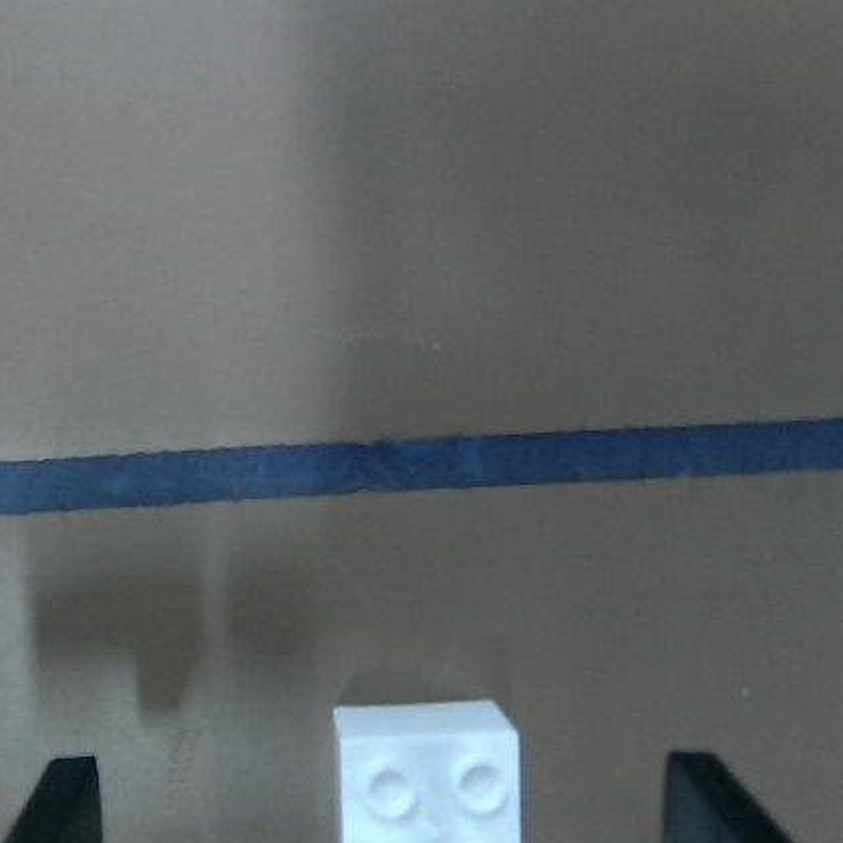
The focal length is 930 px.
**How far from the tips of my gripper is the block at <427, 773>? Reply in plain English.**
Straight-line range from the fingertips to the block at <427, 773>: 1.1 centimeters.

